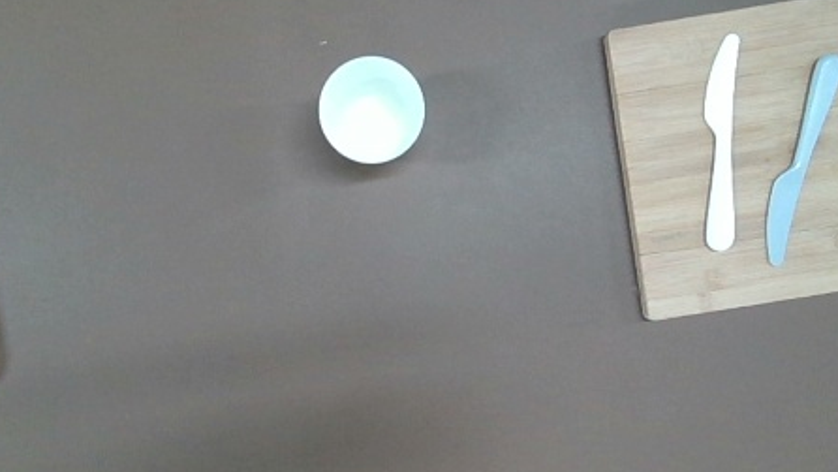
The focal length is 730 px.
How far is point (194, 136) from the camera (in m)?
0.61
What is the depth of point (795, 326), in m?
0.61
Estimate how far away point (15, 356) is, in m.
0.62
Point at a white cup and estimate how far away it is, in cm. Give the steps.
Location: (371, 102)
Opposite edges: (372, 57), (372, 162)
Apparent span = 162 - 57 = 105 px
Physical span ≈ 7.6 cm
Distance = focal length * physical span / apparent span = 730 * 7.6 / 105 = 52.8 cm
